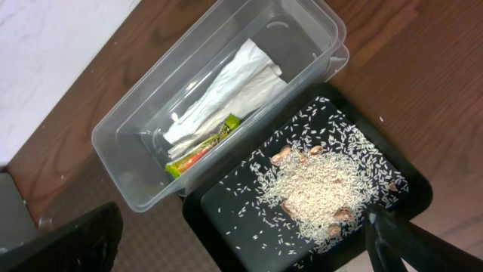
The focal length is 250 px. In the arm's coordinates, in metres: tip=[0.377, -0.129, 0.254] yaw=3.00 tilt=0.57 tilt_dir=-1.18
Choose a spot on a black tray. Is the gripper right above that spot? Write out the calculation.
Black tray: at (252, 258)
Spot straight below the gripper: (297, 171)
Error right in the picture ≈ -0.066 m
Error up in the picture ≈ -0.129 m
Picture right, in the arm's axes = (cos(yaw), sin(yaw)) = (cos(3.00), sin(3.00)) = (-0.990, 0.141)
Picture up, in the arm's axes = (-sin(yaw), cos(yaw)) = (-0.141, -0.990)
Move = error right × picture right + error up × picture up = -0.066 × (-0.990, 0.141) + (-0.129) × (-0.141, -0.990) = (0.084, 0.118) m
Target = tip + move = (0.377, -0.129) + (0.084, 0.118) = (0.461, -0.011) m
Length of the move = √(0.084² + 0.118²) = 0.145 m
Lined up (within 0.02 m)? 0.145 ≥ 0.02, so no
